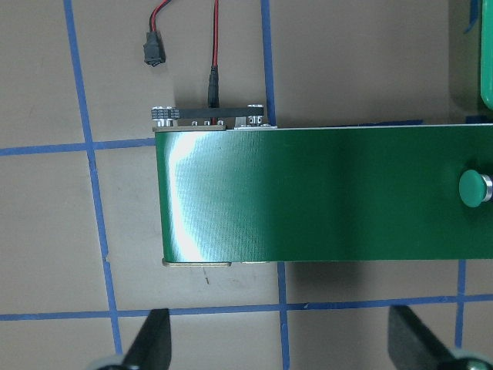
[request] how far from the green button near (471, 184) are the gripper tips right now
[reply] 305 mm
